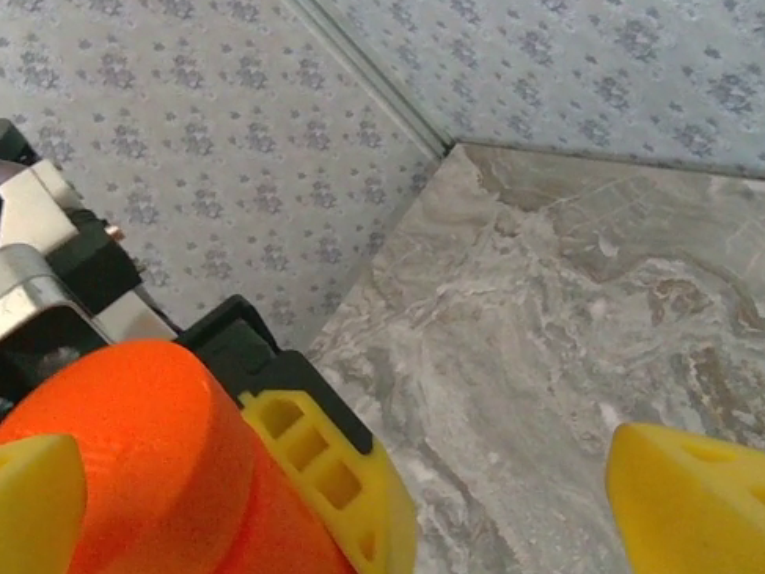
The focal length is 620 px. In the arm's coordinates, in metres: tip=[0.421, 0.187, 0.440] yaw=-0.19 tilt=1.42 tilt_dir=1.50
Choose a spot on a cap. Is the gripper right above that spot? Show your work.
Cap: at (132, 453)
Where the gripper would land: below the picture
Gap right in the picture: about -0.032 m
Gap up in the picture: about 0.006 m
Picture right, in the arm's axes = (cos(yaw), sin(yaw)) = (cos(-0.19), sin(-0.19)) = (0.982, -0.189)
Picture up, in the arm's axes = (-sin(yaw), cos(yaw)) = (0.189, 0.982)
Move = gap right * picture right + gap up * picture up = -0.032 * (0.982, -0.189) + 0.006 * (0.189, 0.982) = (-0.030, 0.012) m
New position = tip + move = (0.421, 0.187) + (-0.030, 0.012) = (0.391, 0.199) m
Distance to move = sqrt((-0.030)^2 + 0.012^2) = 0.032 m
Lined up (within 0.02 m)? 0.032 >= 0.02, so no
